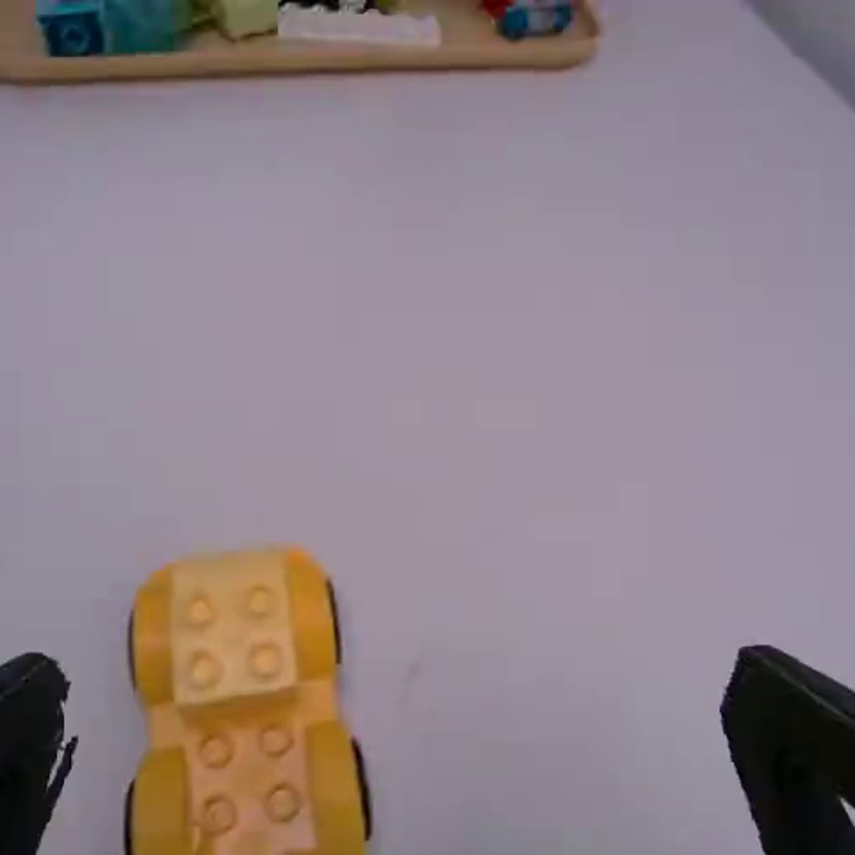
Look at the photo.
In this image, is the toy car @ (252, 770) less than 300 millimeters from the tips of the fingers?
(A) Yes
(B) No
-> (A) Yes
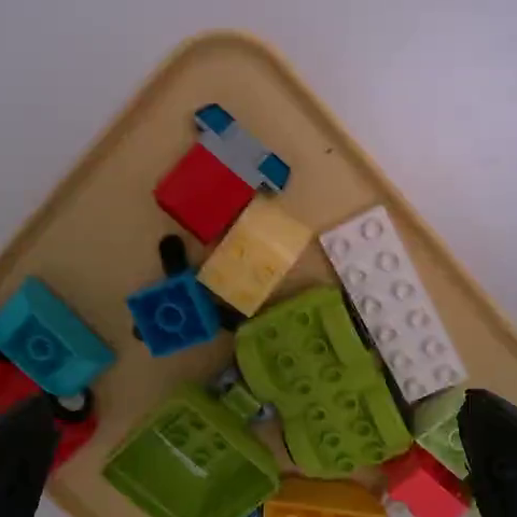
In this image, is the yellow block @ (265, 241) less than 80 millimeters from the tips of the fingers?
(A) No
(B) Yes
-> (A) No
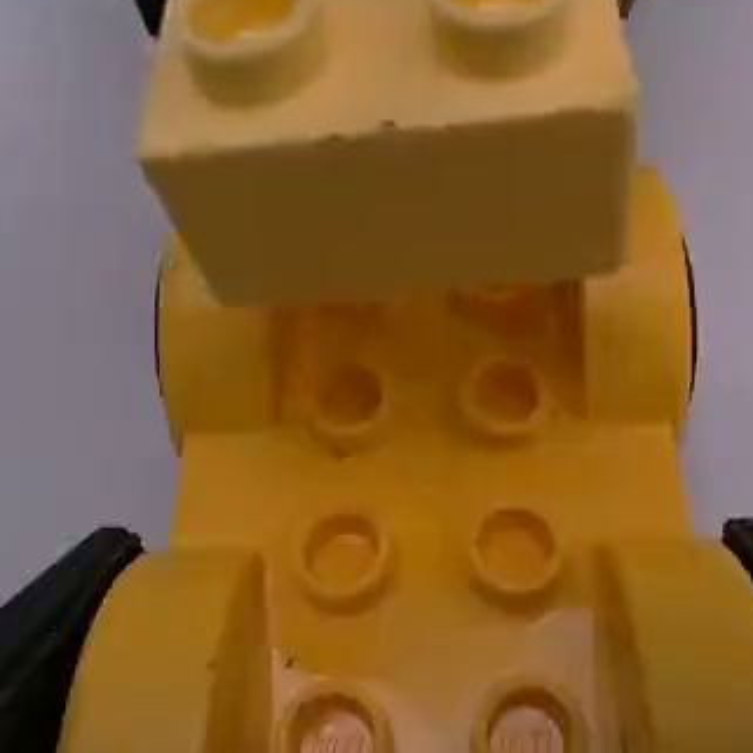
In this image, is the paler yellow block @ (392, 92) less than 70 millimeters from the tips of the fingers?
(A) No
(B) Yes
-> (B) Yes
